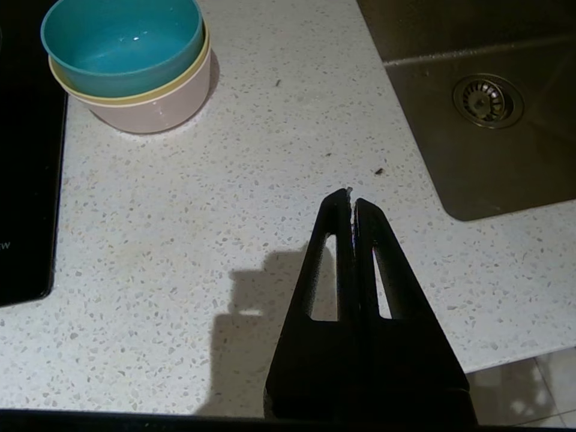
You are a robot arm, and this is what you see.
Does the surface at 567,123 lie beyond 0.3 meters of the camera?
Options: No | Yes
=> Yes
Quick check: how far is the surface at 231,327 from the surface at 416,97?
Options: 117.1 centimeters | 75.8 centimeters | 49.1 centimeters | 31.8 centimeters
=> 49.1 centimeters
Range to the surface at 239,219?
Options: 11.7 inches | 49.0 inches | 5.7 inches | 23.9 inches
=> 11.7 inches
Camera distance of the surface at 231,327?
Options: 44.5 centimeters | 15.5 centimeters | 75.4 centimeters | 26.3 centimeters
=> 26.3 centimeters
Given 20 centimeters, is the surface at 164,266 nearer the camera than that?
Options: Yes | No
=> No
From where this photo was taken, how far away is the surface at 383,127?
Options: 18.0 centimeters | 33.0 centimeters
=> 33.0 centimeters
